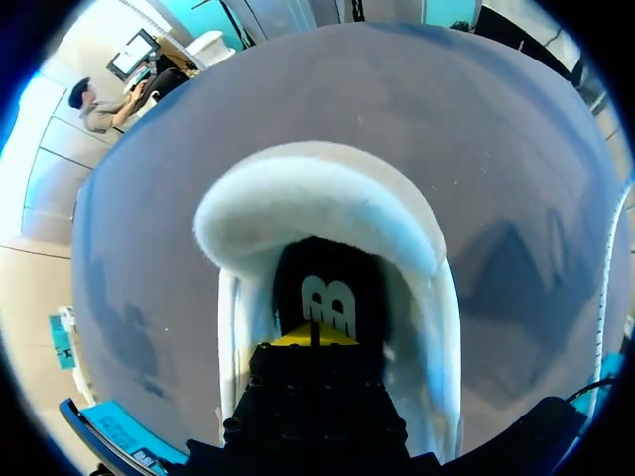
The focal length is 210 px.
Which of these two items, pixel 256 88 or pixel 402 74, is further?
pixel 256 88

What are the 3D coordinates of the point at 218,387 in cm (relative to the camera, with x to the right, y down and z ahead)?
(-9.3, 13.8, 14.9)

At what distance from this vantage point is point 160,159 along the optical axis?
0.21m

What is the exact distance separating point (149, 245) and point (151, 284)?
1.80 inches

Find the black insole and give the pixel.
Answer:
[323,282]

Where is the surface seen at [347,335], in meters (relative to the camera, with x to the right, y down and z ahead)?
(0.015, 0.043, 0.091)

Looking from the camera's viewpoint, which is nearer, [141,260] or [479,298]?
[479,298]

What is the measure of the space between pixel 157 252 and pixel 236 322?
0.19 meters

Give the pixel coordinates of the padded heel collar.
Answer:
[317, 193]

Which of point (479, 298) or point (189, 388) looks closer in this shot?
point (479, 298)

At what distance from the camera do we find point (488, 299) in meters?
0.11

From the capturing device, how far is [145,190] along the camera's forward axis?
0.21 meters

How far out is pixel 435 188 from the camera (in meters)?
0.13

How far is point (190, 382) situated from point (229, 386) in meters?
0.17

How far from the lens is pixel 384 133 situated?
0.15 metres

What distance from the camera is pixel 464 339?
11.3 centimetres

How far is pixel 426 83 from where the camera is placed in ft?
0.47

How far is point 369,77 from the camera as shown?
0.518 feet

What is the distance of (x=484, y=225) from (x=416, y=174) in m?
0.07
